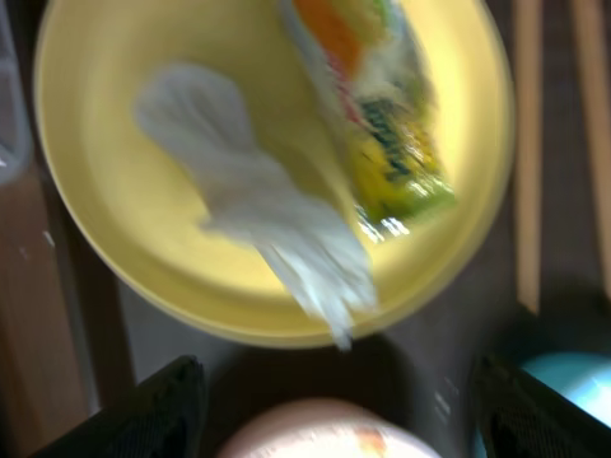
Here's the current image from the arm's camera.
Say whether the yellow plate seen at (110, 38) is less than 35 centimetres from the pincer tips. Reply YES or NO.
YES.
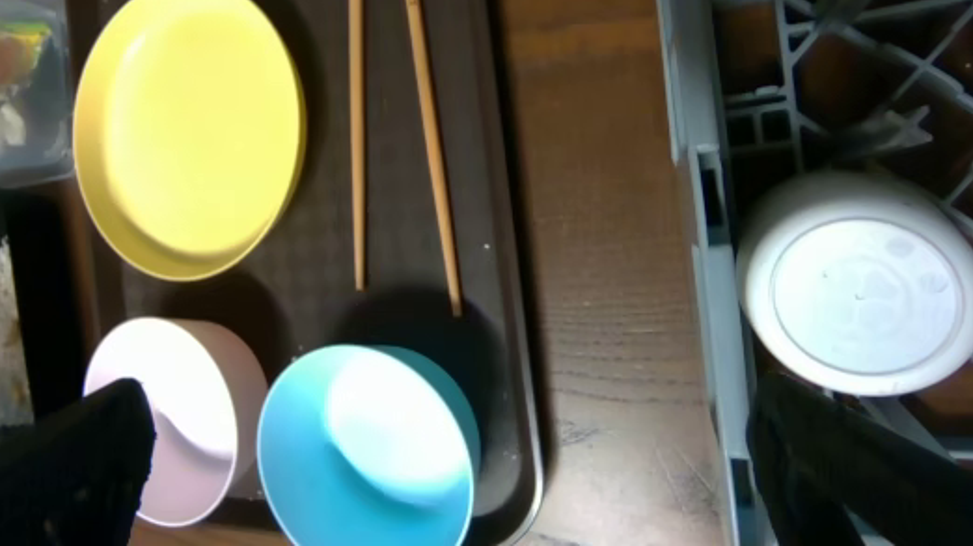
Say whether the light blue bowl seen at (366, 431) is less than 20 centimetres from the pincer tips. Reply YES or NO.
NO.
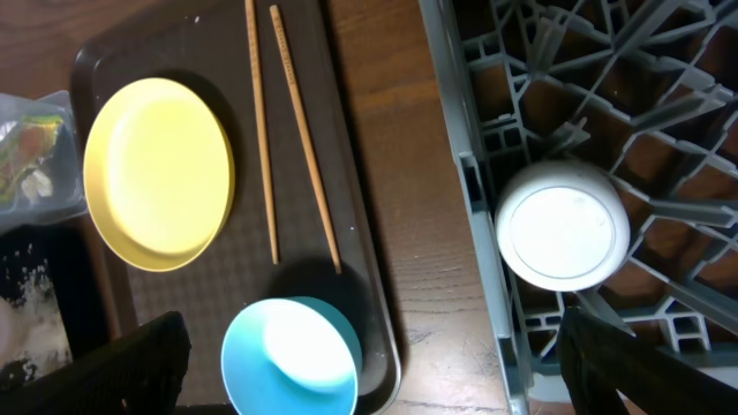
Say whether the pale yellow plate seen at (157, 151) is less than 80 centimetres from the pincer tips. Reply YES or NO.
YES.
